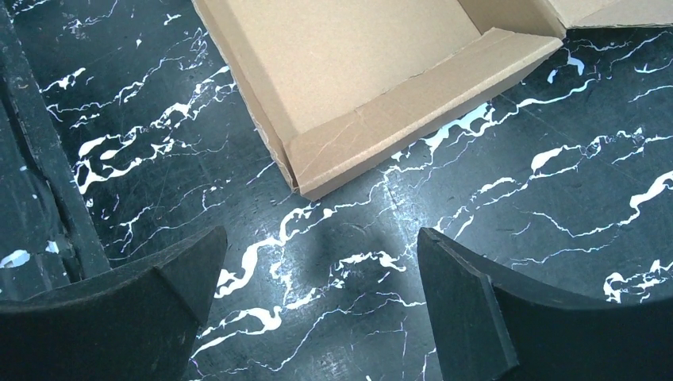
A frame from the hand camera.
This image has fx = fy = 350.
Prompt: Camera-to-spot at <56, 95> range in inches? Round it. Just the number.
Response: 12

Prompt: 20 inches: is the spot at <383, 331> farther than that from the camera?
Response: no

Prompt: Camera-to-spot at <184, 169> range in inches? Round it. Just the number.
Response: 11

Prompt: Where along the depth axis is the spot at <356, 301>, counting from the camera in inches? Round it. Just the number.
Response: 10

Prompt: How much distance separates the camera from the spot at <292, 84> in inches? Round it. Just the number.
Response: 11

